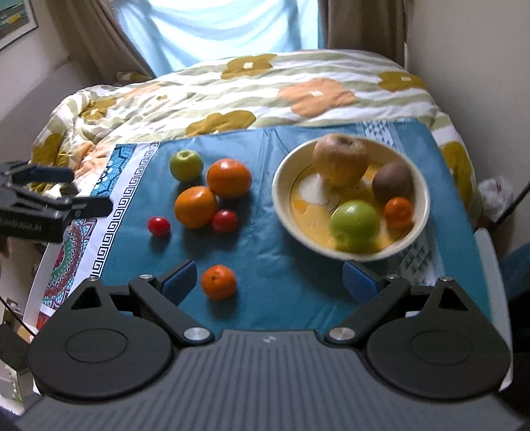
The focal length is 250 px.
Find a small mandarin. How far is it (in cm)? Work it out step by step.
Position in the image: (218, 282)
Opposite edges: (214, 265), (223, 300)
Size in the image = sqrt((223 - 214)**2 + (300 - 265)**2) = 36 px
True size ~ 3.8 cm
Distance from the camera = focal length * true size / size in the image = 250 * 3.8 / 36 = 26.4 cm
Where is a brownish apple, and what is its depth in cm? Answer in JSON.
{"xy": [340, 159], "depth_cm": 27.9}
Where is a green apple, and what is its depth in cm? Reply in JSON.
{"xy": [354, 225], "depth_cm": 23.5}
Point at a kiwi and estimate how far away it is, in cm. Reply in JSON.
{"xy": [392, 180], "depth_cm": 27.7}
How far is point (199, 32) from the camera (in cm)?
127.3
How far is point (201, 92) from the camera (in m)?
1.010
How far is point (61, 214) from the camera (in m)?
0.123
